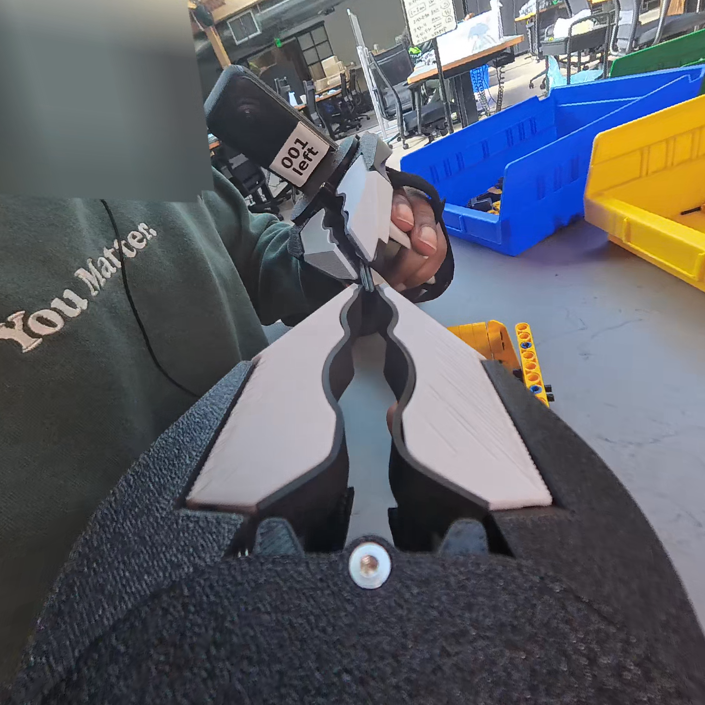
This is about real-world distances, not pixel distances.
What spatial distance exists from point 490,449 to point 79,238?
23.5cm

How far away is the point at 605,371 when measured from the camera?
0.810 feet

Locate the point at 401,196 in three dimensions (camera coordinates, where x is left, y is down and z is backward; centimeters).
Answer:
(-3.1, -9.6, -22.0)

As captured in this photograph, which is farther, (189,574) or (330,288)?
(330,288)

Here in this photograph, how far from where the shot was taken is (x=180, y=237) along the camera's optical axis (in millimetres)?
277

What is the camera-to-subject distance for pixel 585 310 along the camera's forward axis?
0.968 feet

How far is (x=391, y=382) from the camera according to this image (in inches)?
4.44

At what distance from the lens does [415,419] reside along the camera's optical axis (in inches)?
3.14

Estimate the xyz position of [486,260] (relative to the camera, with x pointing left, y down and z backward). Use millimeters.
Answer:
(-155, -107, -410)

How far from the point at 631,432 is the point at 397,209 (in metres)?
0.187

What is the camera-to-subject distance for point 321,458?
0.073 meters

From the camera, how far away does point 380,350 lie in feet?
1.163

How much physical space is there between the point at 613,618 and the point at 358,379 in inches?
11.27

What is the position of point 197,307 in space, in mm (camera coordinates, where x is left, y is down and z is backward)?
(108, -34, -270)

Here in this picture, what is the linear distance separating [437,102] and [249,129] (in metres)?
3.283

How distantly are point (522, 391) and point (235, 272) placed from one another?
0.311 metres

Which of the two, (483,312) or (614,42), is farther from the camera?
(614,42)

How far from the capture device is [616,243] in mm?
345

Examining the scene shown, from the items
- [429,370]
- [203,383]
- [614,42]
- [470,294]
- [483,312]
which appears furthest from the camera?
[614,42]

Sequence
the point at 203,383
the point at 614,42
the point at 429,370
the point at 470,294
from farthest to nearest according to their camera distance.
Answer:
1. the point at 614,42
2. the point at 470,294
3. the point at 203,383
4. the point at 429,370

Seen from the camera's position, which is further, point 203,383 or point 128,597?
point 203,383

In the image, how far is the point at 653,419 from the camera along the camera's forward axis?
21.1 centimetres

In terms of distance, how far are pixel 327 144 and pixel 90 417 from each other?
22.7cm
